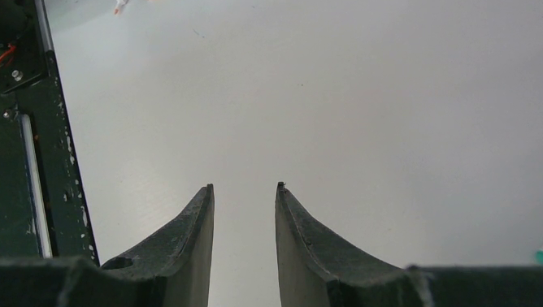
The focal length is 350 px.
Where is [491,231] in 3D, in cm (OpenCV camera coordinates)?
(19.3, 6.9, 31.8)

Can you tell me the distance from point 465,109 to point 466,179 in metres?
0.07

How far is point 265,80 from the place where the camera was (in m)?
0.40

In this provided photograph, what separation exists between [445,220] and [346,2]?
10.41 inches

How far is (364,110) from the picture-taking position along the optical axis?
37.1cm

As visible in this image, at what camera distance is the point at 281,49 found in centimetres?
40.9

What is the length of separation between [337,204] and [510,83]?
8.22 inches

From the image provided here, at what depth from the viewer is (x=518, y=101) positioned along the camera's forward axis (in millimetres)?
351

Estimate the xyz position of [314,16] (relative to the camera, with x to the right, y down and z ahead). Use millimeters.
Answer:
(49, -161, 417)

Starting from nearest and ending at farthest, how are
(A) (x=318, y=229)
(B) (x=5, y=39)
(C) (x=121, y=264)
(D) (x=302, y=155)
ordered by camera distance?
(C) (x=121, y=264)
(A) (x=318, y=229)
(D) (x=302, y=155)
(B) (x=5, y=39)

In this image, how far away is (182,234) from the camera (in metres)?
0.09

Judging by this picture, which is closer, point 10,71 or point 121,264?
point 121,264

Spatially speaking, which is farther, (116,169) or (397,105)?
(116,169)

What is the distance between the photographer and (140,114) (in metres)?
0.41

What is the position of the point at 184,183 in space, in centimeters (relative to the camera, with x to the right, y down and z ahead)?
(-9.4, 3.3, 37.4)

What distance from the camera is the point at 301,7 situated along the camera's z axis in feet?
1.39

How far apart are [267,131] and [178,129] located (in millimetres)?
104

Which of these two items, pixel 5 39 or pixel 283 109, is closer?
pixel 283 109

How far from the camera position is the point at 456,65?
1.221ft

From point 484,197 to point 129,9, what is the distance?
47.4 centimetres

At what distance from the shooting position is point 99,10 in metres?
0.47

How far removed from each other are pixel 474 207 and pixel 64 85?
48.9 centimetres

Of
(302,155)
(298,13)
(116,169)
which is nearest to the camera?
(302,155)
